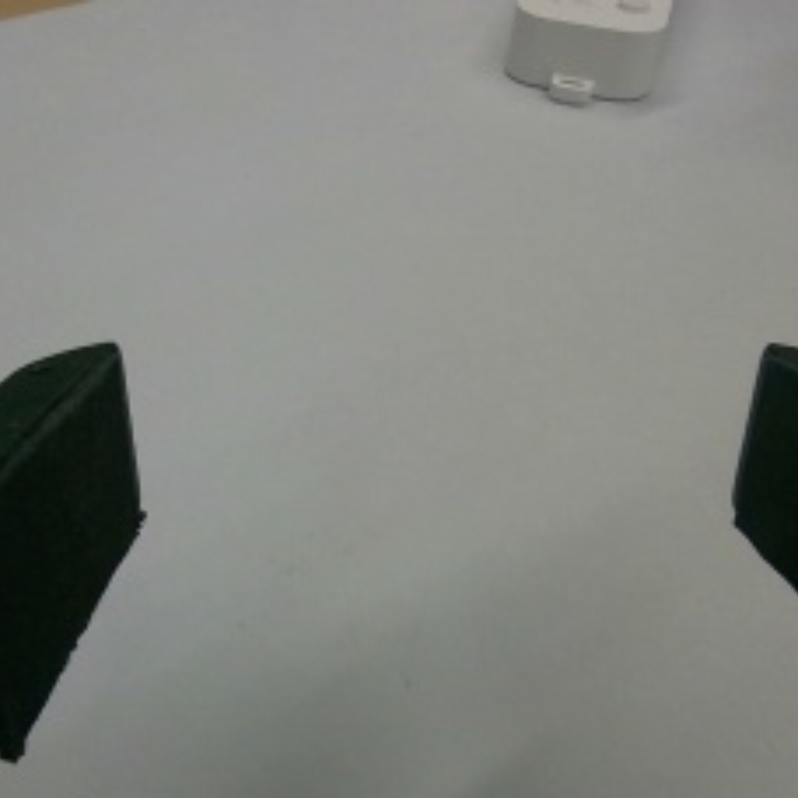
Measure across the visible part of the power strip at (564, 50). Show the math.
Real span ≈ 6.8 cm
Endpoints: (509, 50), (663, 50)
Span in the image = 663 - 509 = 154 px
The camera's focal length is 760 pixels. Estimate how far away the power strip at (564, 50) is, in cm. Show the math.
Depth = focal length × real span / span in the image = 760 × 6.8 / 154 = 33.6 cm
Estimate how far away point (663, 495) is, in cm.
20.1
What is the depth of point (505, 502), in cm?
20.0
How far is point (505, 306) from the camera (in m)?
0.253
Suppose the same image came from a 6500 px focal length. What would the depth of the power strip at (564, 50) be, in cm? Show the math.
Depth = focal length × real span / span in the image = 6500 × 6.8 / 154 = 287.0 cm
